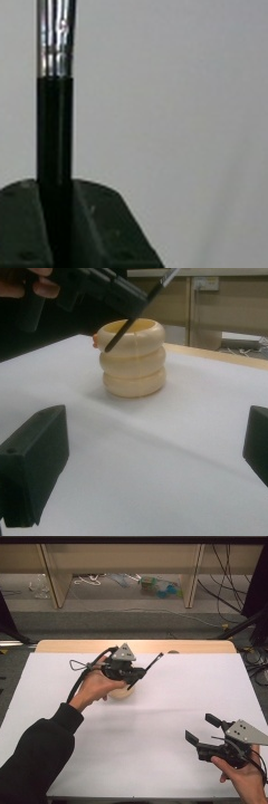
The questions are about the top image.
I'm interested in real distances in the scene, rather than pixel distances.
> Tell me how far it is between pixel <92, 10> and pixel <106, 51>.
5.4 centimetres
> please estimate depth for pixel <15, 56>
37.2 centimetres
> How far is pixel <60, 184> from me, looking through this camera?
9.2 centimetres
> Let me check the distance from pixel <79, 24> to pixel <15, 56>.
6.2 centimetres
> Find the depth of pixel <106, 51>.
38.3 centimetres
